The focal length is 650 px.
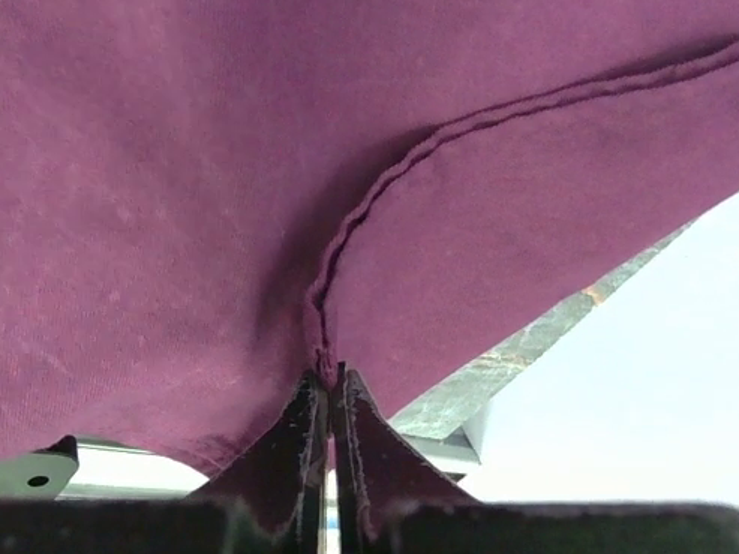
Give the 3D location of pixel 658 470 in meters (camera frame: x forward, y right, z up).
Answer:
(0.277, 0.123, -0.083)

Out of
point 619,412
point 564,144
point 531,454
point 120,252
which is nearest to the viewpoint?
point 120,252

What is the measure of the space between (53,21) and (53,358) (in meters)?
0.076

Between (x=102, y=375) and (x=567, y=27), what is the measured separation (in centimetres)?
14.1

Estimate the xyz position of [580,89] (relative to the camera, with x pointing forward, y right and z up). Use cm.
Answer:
(17.0, 5.4, 4.8)

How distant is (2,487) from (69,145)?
12.7 centimetres

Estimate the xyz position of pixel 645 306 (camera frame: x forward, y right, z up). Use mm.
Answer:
(299, 124, -14)

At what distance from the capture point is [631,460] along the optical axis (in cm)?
28.6

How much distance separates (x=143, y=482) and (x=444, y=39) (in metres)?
0.180

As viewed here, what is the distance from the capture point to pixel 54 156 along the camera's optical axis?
0.128 meters

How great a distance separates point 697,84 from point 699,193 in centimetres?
3.5

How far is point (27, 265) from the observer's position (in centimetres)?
13.7

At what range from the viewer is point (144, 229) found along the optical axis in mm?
144

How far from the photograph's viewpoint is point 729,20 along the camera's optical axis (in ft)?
0.571

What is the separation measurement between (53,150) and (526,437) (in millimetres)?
263

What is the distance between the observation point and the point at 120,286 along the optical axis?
14.7 cm

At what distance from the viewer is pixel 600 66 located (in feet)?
0.560

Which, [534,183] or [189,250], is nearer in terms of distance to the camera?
[189,250]

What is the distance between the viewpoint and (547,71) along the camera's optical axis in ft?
0.549

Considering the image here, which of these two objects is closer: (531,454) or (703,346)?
(703,346)

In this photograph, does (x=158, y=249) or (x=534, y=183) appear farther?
(x=534, y=183)

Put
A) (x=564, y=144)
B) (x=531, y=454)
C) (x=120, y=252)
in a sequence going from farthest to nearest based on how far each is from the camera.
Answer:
1. (x=531, y=454)
2. (x=564, y=144)
3. (x=120, y=252)

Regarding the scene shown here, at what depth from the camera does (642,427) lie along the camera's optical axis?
286 mm
